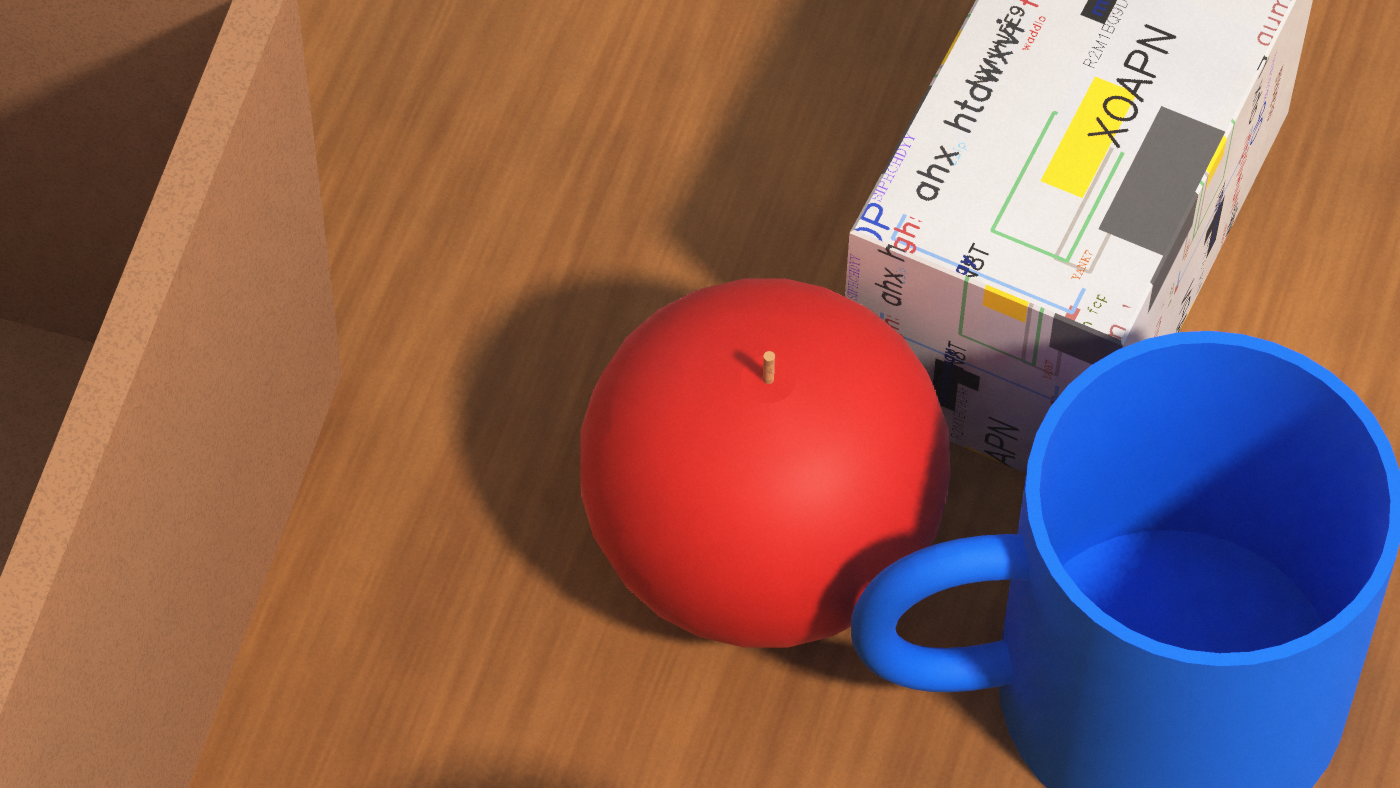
How far off is the mug @ (x=1180, y=550) from whoever took this picture? Roughly 1094 millimetres.
Work out how far the box @ (x=1067, y=192) is from the camera's viewpoint. It's about 1057 millimetres away.
What is the depth value of the spot at (x=755, y=95)? Maybe 1159 millimetres.
Could you estimate how far the spot at (x=323, y=184) is from the camera? It's about 1145 millimetres away.
Tell me the distance from the camera to the spot at (x=853, y=32). Its depth is about 1168 millimetres.
what is distance of the spot at (x=284, y=402) to the camera Approximately 1065 millimetres.
Report the depth value at the spot at (x=1, y=559). Somewhere near 1091 millimetres.
distance from camera to the spot at (x=1187, y=469)? Estimated at 1070 millimetres.
